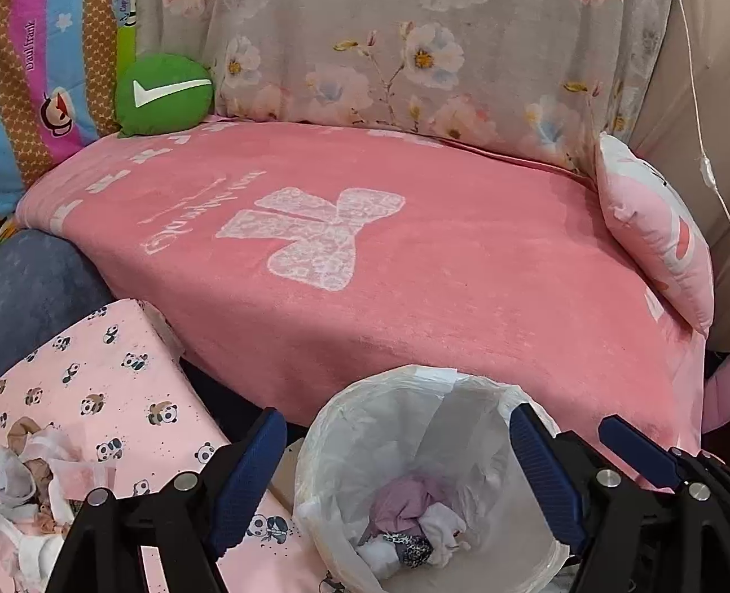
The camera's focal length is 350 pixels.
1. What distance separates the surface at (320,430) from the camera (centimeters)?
That's 27.4 cm.
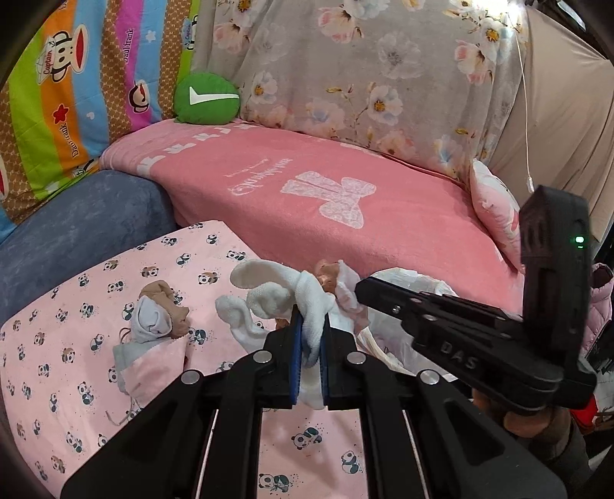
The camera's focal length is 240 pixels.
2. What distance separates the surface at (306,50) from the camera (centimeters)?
That's 73.4 cm.
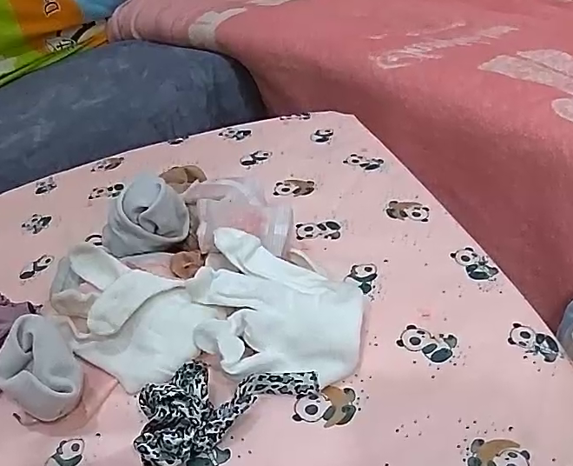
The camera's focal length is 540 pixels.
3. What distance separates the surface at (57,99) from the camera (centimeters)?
That's 80.7 cm.
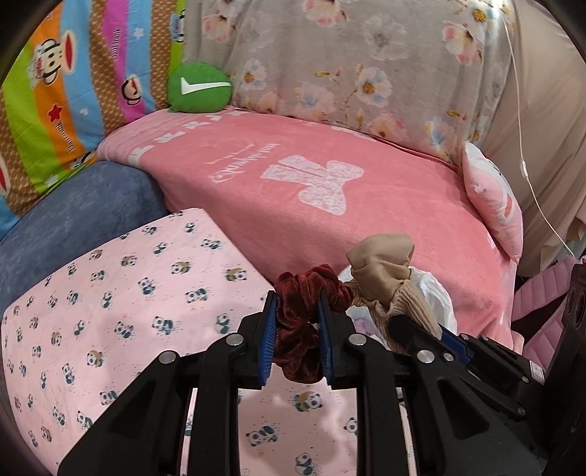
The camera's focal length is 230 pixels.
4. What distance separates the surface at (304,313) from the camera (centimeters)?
That's 10.6 cm.
